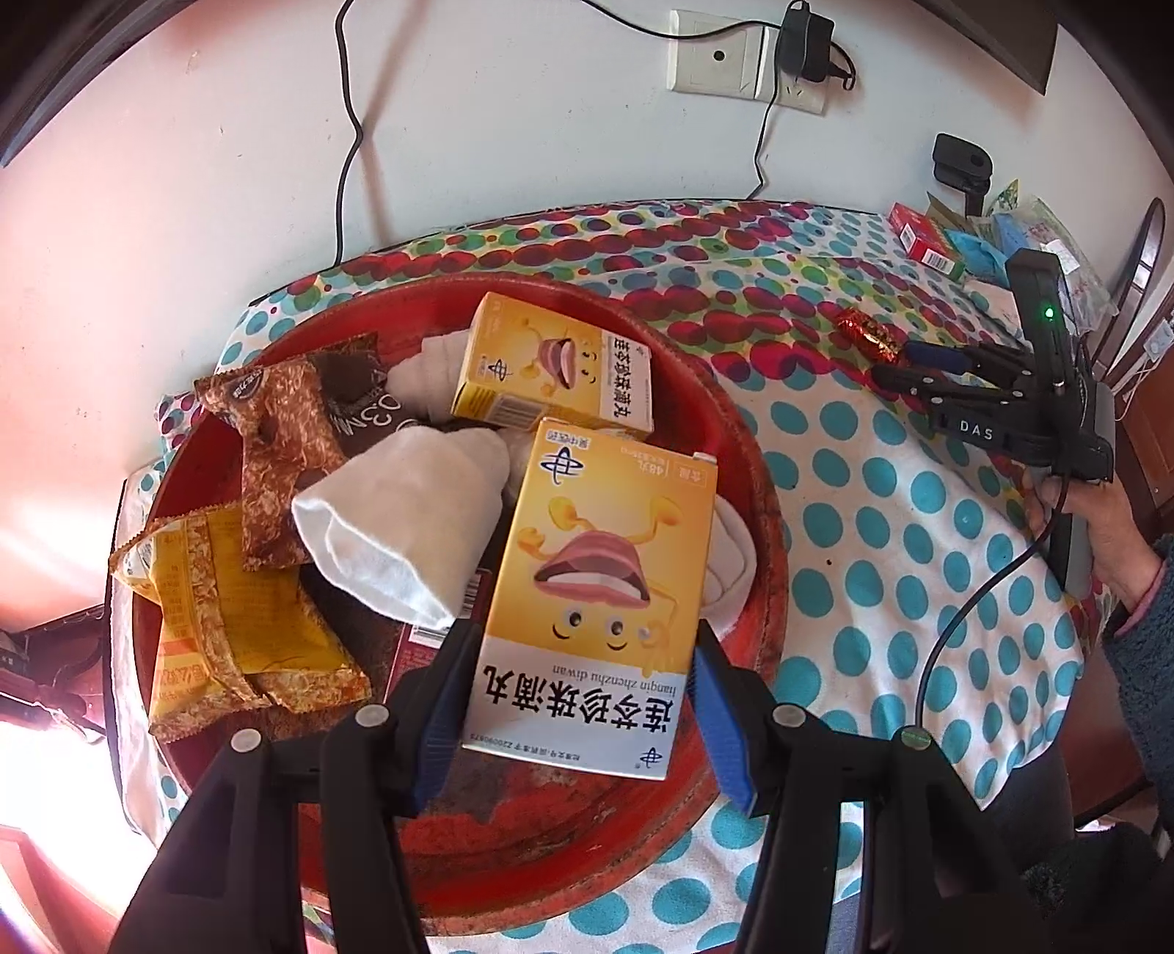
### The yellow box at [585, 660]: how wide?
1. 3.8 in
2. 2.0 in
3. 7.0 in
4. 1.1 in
2.

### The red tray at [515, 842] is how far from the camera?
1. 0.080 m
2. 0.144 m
2.

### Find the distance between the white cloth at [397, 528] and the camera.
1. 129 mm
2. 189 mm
1.

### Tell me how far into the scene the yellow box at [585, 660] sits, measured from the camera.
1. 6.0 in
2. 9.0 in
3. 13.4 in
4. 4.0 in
4.

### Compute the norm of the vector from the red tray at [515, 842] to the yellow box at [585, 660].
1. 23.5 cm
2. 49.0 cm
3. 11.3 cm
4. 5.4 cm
3.

